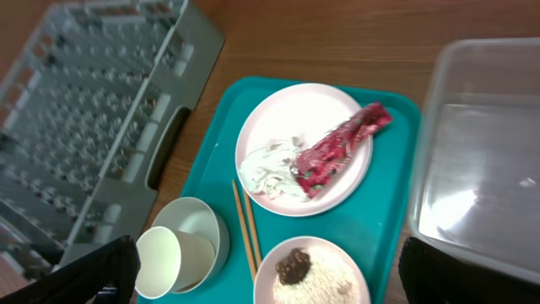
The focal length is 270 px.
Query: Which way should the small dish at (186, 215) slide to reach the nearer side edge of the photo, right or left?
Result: Left.
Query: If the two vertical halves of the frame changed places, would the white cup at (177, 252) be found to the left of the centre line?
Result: No.
